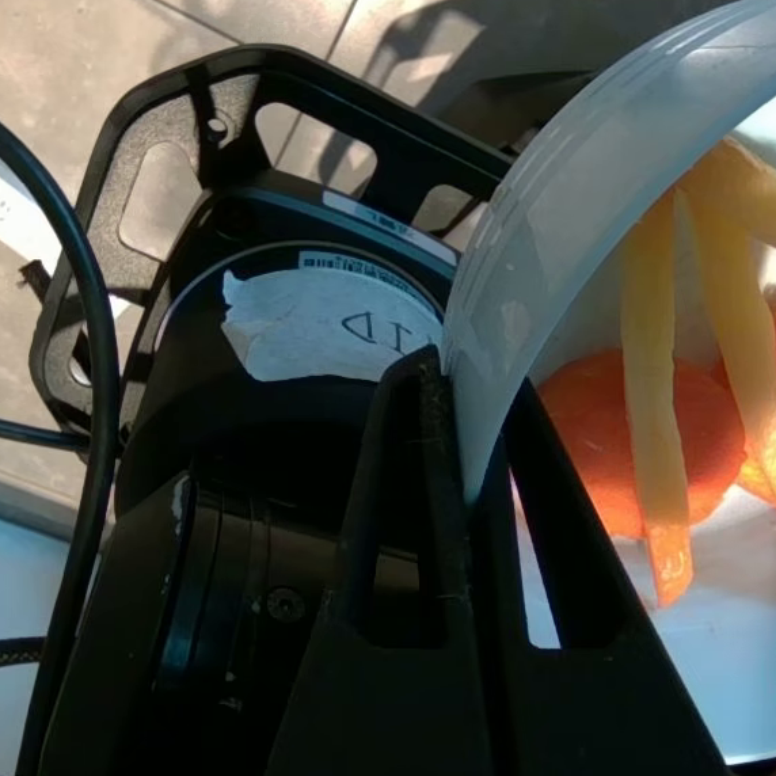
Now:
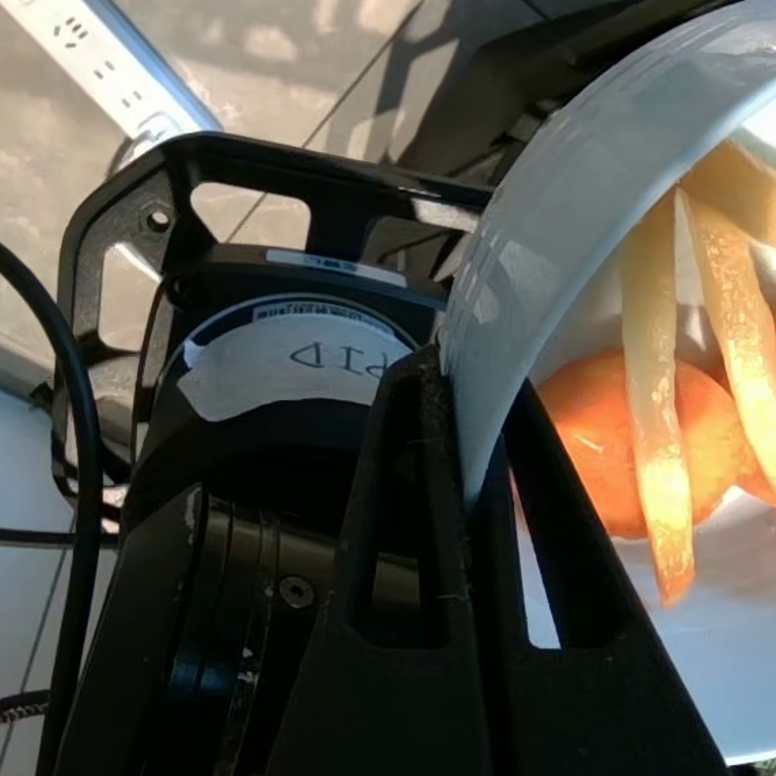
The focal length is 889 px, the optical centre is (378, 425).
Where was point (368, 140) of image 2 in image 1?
hidden
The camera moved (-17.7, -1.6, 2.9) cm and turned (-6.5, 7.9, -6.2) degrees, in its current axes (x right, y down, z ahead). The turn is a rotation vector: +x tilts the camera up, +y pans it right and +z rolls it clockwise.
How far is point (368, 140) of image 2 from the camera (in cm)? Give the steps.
Match in image 1: hidden, so can't triangulate
Depth by eye ≈ 77.1 cm
